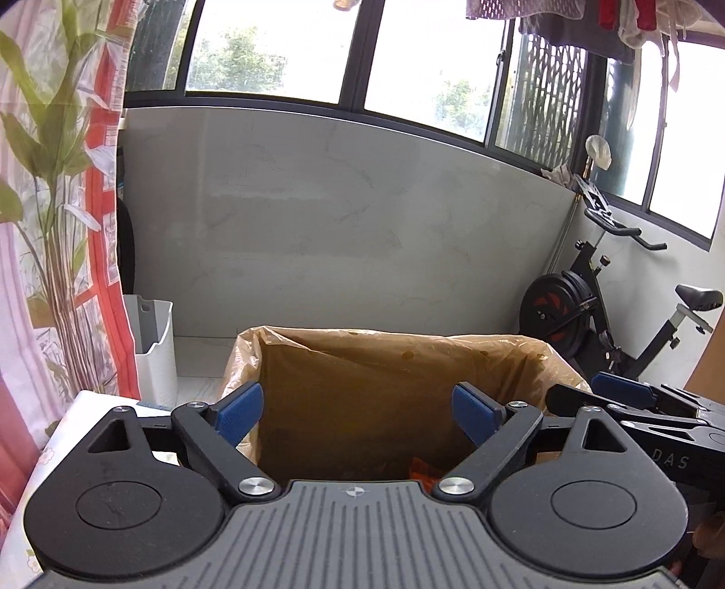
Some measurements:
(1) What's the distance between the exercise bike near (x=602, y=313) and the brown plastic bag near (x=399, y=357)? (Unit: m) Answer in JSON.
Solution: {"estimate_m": 1.45}
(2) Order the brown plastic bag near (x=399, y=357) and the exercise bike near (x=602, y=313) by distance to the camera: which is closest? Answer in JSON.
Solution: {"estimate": "brown plastic bag"}
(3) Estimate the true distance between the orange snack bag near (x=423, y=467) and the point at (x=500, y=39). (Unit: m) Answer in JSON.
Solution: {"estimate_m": 1.94}
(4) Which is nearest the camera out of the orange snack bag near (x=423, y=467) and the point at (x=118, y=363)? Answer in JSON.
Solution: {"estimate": "orange snack bag near (x=423, y=467)"}
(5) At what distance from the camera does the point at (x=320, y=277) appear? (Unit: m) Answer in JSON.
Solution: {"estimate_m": 1.48}
